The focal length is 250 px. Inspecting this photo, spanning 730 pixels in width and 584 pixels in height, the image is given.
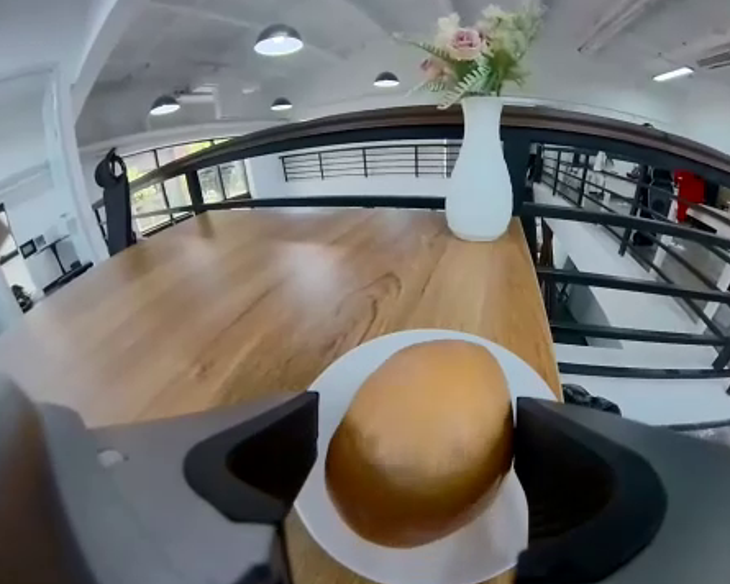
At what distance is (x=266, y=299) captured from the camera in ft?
0.923

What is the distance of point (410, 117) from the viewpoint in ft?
1.584

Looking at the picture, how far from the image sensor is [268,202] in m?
0.817

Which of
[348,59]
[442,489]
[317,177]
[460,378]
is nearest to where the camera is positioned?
[442,489]

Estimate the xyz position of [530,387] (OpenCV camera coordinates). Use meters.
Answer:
(0.100, 0.062, 0.128)

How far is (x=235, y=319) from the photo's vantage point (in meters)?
0.256

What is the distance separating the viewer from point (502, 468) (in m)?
0.067

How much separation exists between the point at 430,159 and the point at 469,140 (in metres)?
6.205

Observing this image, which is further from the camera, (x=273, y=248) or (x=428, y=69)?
(x=273, y=248)

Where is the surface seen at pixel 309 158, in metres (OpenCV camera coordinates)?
(-1.685, -3.737, 6.557)

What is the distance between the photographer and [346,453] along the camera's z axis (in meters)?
0.077

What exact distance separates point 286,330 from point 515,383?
19.3 centimetres

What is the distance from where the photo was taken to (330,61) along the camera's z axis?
442.7 cm

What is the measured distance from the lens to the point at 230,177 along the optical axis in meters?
6.311

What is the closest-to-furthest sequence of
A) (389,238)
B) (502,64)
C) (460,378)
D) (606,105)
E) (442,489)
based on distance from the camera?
(442,489) → (460,378) → (502,64) → (389,238) → (606,105)

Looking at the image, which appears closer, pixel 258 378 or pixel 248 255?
pixel 258 378

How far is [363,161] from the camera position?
5.829 metres

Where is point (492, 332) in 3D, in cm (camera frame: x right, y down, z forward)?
(10.4, 3.5, 18.6)

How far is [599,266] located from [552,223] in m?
1.956

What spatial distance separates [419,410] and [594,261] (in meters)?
2.773

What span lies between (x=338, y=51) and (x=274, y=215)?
6300 millimetres

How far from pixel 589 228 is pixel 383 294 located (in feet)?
10.352

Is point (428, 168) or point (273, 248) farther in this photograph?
point (428, 168)
